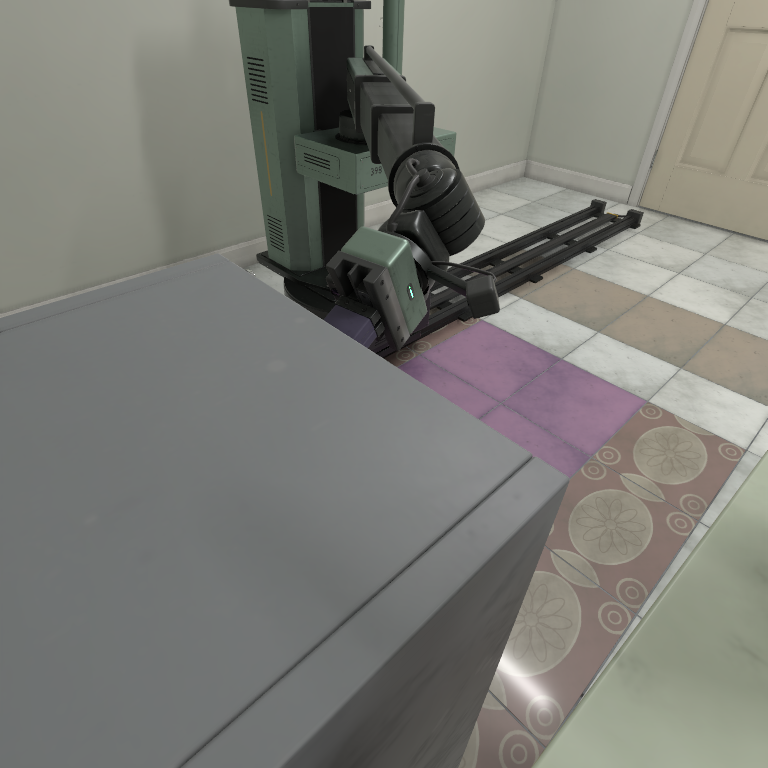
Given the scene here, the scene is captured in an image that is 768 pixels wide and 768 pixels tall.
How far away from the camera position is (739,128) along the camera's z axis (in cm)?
228.1

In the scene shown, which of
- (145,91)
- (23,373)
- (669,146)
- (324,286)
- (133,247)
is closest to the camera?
(23,373)

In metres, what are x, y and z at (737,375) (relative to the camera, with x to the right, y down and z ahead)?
(1.096, -0.026, 1.526)

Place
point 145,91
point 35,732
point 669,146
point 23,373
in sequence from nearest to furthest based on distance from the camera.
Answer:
point 35,732, point 23,373, point 145,91, point 669,146

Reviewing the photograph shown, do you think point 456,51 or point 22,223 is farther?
point 456,51

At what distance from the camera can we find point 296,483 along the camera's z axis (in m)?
0.242

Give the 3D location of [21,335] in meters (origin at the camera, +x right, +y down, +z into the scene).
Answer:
(-0.249, -0.033, 0.338)

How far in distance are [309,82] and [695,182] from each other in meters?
2.209

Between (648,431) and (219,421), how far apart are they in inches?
52.07

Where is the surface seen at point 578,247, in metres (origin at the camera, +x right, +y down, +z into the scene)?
(0.860, -0.604, 2.177)

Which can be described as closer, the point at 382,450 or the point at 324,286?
the point at 382,450

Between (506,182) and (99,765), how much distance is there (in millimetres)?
3302

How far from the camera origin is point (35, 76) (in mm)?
1333

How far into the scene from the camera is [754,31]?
6.926ft

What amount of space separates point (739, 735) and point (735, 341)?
1909 millimetres

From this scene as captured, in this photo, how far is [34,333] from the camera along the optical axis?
34.0cm

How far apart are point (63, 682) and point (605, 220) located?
2.779m

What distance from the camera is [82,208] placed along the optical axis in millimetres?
1555

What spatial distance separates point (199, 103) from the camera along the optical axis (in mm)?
1646

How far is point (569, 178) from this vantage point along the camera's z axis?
115.36 inches

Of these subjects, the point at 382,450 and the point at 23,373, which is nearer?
the point at 382,450

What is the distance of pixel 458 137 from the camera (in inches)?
101.61

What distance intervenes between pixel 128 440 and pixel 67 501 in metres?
0.042
